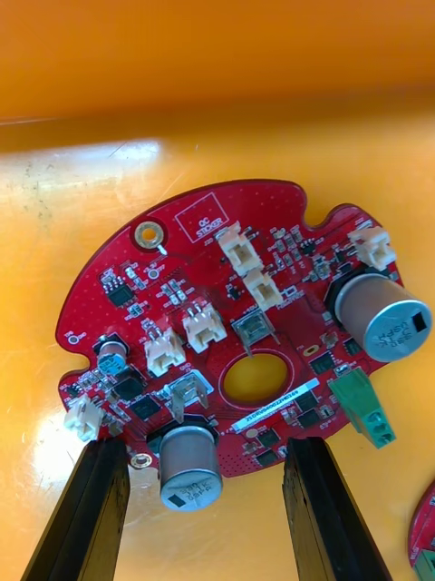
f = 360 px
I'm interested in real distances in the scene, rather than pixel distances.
Q: I'm wondering how far the spot at (x=331, y=349) is from the spot at (x=343, y=228). Use a full sentence.
A: The spot at (x=331, y=349) lies at a distance from the spot at (x=343, y=228) of about 1.4 inches.
Q: Could you estimate how far the spot at (x=343, y=228) is from the camera? Use a full sentence.
A: The distance between the lens and the spot at (x=343, y=228) is 3.2 inches.
Q: What is the distance between the camera and the spot at (x=409, y=398)? Use a full sentence.
A: The spot at (x=409, y=398) sits 4.4 inches from the camera.
Q: Is the spot at (x=245, y=454) less than 2.9 inches away from where the picture was taken? Yes or no?
A: No.
Q: Tell me how far it is between the spot at (x=68, y=175) and the spot at (x=245, y=454). Use a full sentence.
A: The real-world distance between the spot at (x=68, y=175) and the spot at (x=245, y=454) is approximately 3.7 inches.
